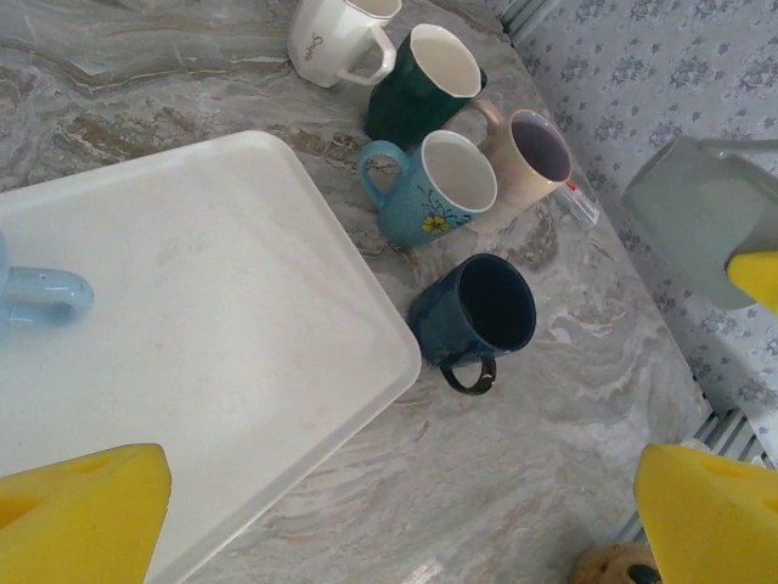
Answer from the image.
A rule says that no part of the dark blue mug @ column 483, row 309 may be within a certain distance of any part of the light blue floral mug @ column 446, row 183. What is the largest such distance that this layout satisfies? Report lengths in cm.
Around 3 cm
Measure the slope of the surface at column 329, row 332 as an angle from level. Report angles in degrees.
Around 1 degree
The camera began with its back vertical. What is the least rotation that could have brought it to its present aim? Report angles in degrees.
Around 52 degrees
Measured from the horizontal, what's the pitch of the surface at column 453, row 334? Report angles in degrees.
Around 85 degrees
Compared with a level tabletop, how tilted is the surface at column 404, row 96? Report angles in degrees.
Around 83 degrees
